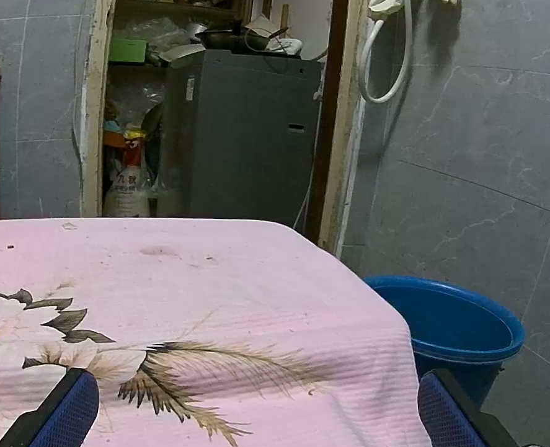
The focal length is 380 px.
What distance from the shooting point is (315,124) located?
1.498m

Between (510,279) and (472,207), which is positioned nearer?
(510,279)

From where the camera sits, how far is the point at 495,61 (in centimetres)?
75.4

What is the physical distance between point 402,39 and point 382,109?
23.5cm

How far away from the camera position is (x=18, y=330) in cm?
20.7

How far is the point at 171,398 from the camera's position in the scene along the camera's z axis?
0.649 ft

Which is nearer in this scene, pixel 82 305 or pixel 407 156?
pixel 82 305

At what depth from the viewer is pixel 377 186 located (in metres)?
1.180

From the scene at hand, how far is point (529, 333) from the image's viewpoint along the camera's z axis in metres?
0.684

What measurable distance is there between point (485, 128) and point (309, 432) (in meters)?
0.870

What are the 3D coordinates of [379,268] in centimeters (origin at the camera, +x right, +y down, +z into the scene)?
(33.4, 13.9, 117.4)

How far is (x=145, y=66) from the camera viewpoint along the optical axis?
1.862 m

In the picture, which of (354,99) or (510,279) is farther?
(354,99)

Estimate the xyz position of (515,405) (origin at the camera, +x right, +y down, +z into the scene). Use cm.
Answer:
(57.3, 40.3, 68.3)

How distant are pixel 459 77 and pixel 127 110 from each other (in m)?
1.659

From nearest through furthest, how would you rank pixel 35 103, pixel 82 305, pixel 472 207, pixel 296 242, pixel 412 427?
pixel 412 427 → pixel 82 305 → pixel 296 242 → pixel 35 103 → pixel 472 207

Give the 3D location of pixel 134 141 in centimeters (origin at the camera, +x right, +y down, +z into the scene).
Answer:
(-67.1, -41.1, 173.0)

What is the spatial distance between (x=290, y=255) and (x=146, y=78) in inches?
72.03

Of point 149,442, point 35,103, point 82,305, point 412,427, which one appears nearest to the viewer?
point 149,442

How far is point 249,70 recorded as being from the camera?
4.277 ft

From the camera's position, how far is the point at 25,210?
765 millimetres

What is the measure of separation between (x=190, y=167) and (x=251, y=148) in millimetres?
237

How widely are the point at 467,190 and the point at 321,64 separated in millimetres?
847
